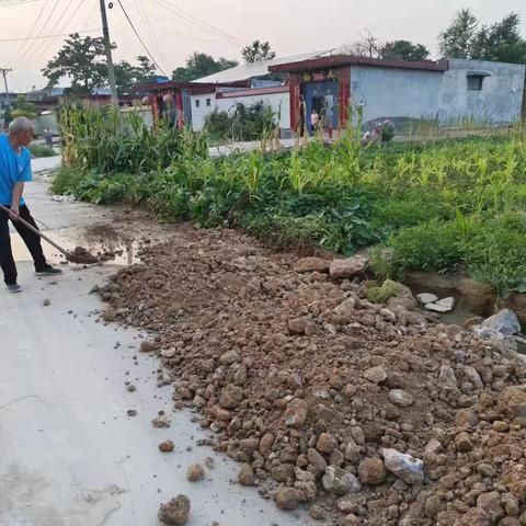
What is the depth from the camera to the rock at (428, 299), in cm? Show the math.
Opposite edges: (417, 299), (436, 295)
Physical size parallel to the image plane ≈ 15.8 cm
Size in the image = √((436 - 417)² + (299 - 295)²) = 19 px
Focal length ≈ 540 px
Depth = focal length × physical size / size in the image = 540 × 15.8 / 19 = 449.1 cm
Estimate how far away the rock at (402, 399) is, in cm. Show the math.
Opposite edges: (388, 392), (412, 404)
Physical size parallel to the image plane ≈ 12.7 cm
Size in the image = √((412 - 388)² + (404 - 392)²) = 27 px
Depth = focal length × physical size / size in the image = 540 × 12.7 / 27 = 254.0 cm
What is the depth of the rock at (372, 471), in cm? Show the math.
Opposite edges: (357, 471), (387, 471)
Physical size parallel to the image plane ≈ 12.4 cm
Size in the image = 387 - 357 = 30 px
Depth = focal length × physical size / size in the image = 540 × 12.4 / 30 = 223.2 cm
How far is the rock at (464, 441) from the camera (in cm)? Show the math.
Opposite edges: (463, 431), (463, 453)
Physical size parallel to the image plane ≈ 9.1 cm
Size in the image = 453 - 431 = 22 px
Depth = focal length × physical size / size in the image = 540 × 9.1 / 22 = 223.4 cm
